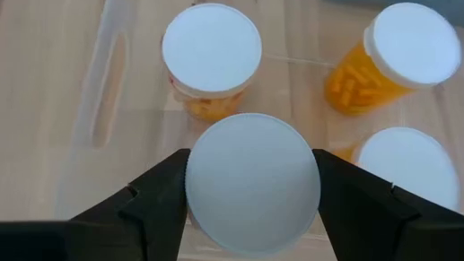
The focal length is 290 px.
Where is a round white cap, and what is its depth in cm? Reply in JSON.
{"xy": [401, 154], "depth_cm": 12.7}
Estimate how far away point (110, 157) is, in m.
0.186
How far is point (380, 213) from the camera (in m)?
0.067
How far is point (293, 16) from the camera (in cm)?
22.5
